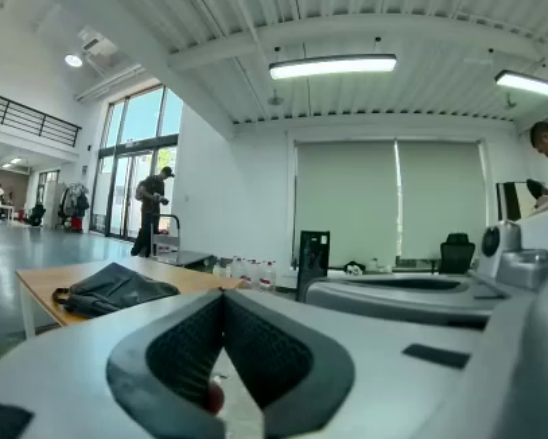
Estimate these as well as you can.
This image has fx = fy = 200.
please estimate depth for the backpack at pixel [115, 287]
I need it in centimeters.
72.1 cm

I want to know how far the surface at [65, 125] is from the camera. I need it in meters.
3.870 m

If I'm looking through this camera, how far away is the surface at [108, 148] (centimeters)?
454.6 cm

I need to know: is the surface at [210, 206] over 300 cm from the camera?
yes

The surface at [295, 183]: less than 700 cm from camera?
yes

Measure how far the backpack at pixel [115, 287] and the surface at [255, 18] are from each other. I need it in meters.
2.305 m

